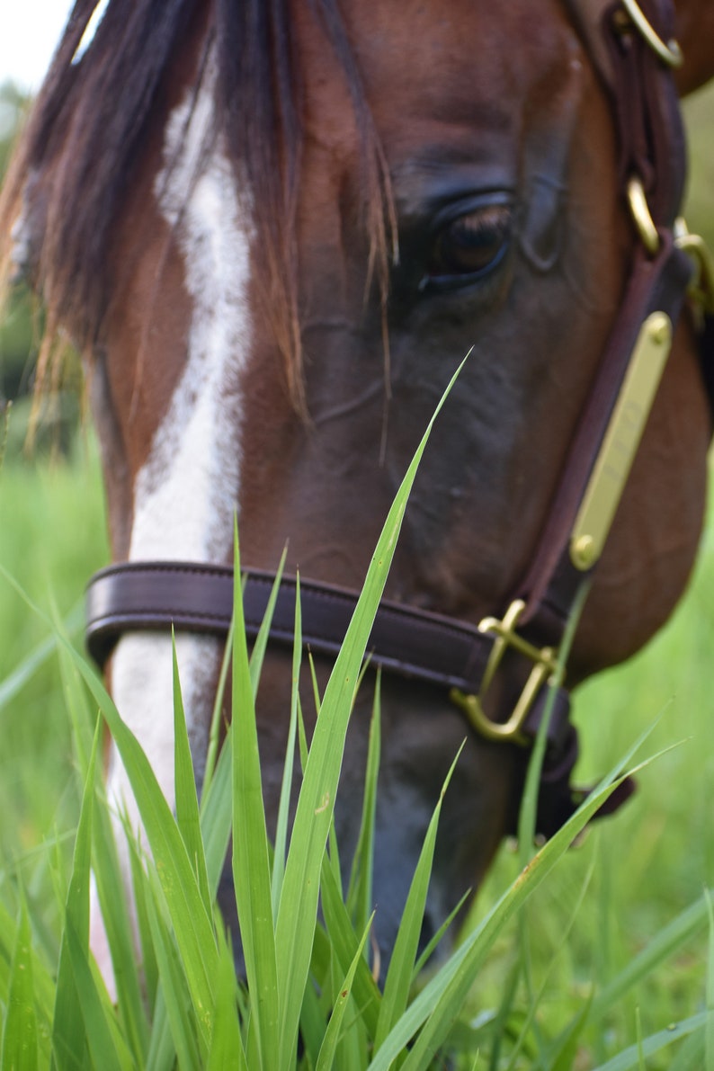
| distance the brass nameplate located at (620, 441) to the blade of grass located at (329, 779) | 26.6 cm |
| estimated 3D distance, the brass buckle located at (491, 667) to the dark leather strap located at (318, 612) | 8.7 cm |
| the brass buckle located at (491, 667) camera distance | 59.8 cm |
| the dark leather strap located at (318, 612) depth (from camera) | 55.3 cm |
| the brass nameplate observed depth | 63.8 cm |
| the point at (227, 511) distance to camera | 55.2 cm |
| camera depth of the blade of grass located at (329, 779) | 43.1 cm |
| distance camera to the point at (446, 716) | 59.4 cm |
